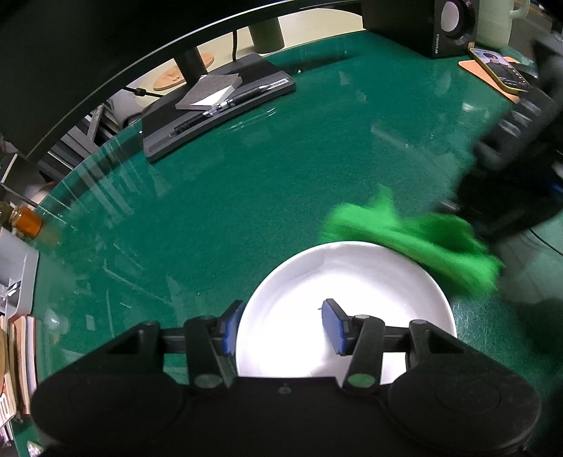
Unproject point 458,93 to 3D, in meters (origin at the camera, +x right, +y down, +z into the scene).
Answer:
(0.244, -0.212, 0.264)

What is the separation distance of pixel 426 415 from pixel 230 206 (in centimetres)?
22.8

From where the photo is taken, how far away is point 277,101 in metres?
0.309

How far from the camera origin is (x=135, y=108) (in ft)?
3.097

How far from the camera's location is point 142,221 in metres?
0.261

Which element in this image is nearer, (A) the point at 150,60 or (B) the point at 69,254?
(A) the point at 150,60

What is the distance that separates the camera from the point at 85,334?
0.211 meters

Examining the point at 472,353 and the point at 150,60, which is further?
the point at 150,60

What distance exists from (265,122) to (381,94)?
0.510 ft

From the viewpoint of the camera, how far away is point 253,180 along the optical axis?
0.250m

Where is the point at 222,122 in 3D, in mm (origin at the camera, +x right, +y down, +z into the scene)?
(-82, -158, 310)

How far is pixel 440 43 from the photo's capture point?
11.29 inches

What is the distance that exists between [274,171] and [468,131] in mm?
232

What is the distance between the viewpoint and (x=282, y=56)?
15.21 inches

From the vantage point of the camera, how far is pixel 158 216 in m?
0.259

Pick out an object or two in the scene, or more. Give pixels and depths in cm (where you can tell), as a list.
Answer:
- bottle (26, 221)
- tray (21, 272)
- cloth (415, 239)
- bench (246, 183): 25.1 cm
- phone (500, 69)
- bowl (347, 281): 15.0 cm

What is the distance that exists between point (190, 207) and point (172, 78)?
55.0 centimetres
